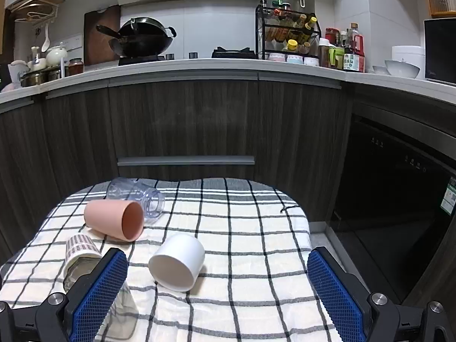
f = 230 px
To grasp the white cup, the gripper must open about 6.2cm.
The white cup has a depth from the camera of 27.5cm.
